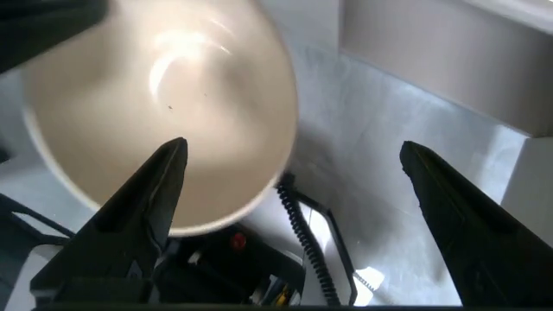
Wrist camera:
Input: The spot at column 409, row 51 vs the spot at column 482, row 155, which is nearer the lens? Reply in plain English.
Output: The closer one is the spot at column 409, row 51.
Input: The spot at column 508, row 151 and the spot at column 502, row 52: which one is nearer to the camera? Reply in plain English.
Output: The spot at column 502, row 52.
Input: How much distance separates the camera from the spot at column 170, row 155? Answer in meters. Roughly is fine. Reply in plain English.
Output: It's 0.11 m away.
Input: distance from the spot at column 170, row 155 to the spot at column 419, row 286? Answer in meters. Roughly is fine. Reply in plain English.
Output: Best guess: 0.74 m.
